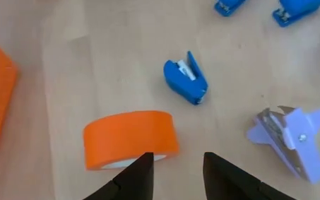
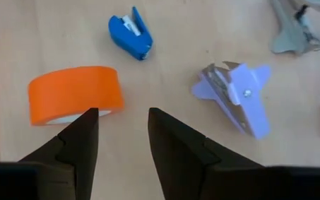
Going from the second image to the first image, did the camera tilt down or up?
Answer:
up
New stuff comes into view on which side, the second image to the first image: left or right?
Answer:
left
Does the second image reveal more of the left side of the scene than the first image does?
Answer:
no
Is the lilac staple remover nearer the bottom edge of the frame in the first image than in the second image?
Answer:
yes
